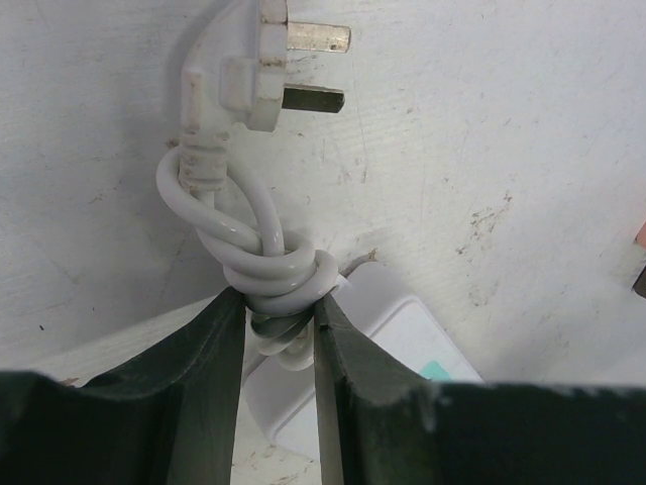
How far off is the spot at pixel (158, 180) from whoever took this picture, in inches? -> About 4.5 inches.
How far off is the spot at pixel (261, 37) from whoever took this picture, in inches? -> About 4.1 inches.
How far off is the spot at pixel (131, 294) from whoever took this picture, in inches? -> About 5.4 inches.
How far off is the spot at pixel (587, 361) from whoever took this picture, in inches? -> About 15.3 inches.
